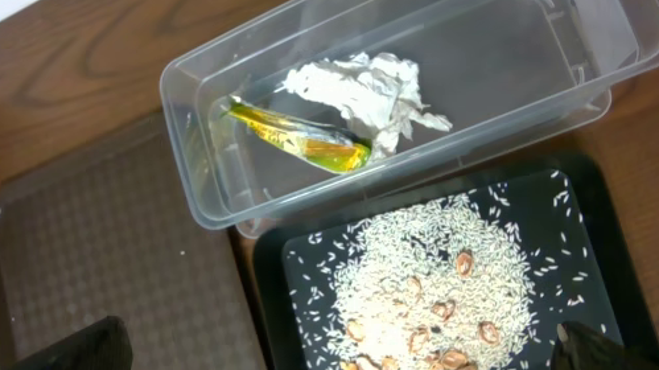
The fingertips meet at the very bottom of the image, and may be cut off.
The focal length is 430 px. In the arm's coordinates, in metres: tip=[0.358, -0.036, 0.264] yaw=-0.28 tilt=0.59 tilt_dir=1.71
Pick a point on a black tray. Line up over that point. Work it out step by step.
Black tray: pixel (604, 268)
Where the gripper would land: (422, 275)
Gap right in the image: about 0.135 m
Gap up in the image: about 0.008 m
Image right, in the arm's axes = (cos(yaw), sin(yaw)) = (cos(-0.28), sin(-0.28)) = (0.961, -0.276)
Image up, in the arm's axes = (-sin(yaw), cos(yaw)) = (0.276, 0.961)
Move = gap right * image right + gap up * image up = 0.135 * (0.961, -0.276) + 0.008 * (0.276, 0.961) = (0.132, -0.030) m
Goal = tip + move = (0.358, -0.036) + (0.132, -0.030) = (0.490, -0.066) m
Length of the move = sqrt(0.132^2 + (-0.030)^2) = 0.135 m
Lined up to begin with (within 0.02 m)? 0.135 >= 0.02, so no
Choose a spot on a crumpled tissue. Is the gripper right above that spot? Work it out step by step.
Crumpled tissue: pixel (359, 86)
Where the gripper would land: (422, 275)
Gap right in the image: about -0.045 m
Gap up in the image: about 0.153 m
Image right, in the arm's axes = (cos(yaw), sin(yaw)) = (cos(-0.28), sin(-0.28)) = (0.961, -0.276)
Image up, in the arm's axes = (-sin(yaw), cos(yaw)) = (0.276, 0.961)
Move = gap right * image right + gap up * image up = -0.045 * (0.961, -0.276) + 0.153 * (0.276, 0.961) = (-0.001, 0.159) m
Goal = tip + move = (0.358, -0.036) + (-0.001, 0.159) = (0.357, 0.123) m
Length of the move = sqrt((-0.001)^2 + 0.159^2) = 0.159 m
Lined up (within 0.02 m)? 0.159 >= 0.02, so no
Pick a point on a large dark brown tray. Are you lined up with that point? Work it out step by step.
Large dark brown tray: pixel (90, 282)
Where the gripper would land: (422, 275)
Gap right in the image: about -0.336 m
Gap up in the image: about -0.014 m
Image right, in the arm's axes = (cos(yaw), sin(yaw)) = (cos(-0.28), sin(-0.28)) = (0.961, -0.276)
Image up, in the arm's axes = (-sin(yaw), cos(yaw)) = (0.276, 0.961)
Move = gap right * image right + gap up * image up = -0.336 * (0.961, -0.276) + (-0.014) * (0.276, 0.961) = (-0.327, 0.079) m
Goal = tip + move = (0.358, -0.036) + (-0.327, 0.079) = (0.031, 0.043) m
Length of the move = sqrt((-0.327)^2 + 0.079^2) = 0.336 m
Lined up (within 0.02 m)? 0.336 >= 0.02, so no
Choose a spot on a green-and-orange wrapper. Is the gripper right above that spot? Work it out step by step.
Green-and-orange wrapper: pixel (300, 136)
Where the gripper would land: (422, 275)
Gap right in the image: about -0.098 m
Gap up in the image: about 0.116 m
Image right, in the arm's axes = (cos(yaw), sin(yaw)) = (cos(-0.28), sin(-0.28)) = (0.961, -0.276)
Image up, in the arm's axes = (-sin(yaw), cos(yaw)) = (0.276, 0.961)
Move = gap right * image right + gap up * image up = -0.098 * (0.961, -0.276) + 0.116 * (0.276, 0.961) = (-0.062, 0.139) m
Goal = tip + move = (0.358, -0.036) + (-0.062, 0.139) = (0.296, 0.103) m
Length of the move = sqrt((-0.062)^2 + 0.139^2) = 0.152 m
Lined up (within 0.02 m)? 0.152 >= 0.02, so no
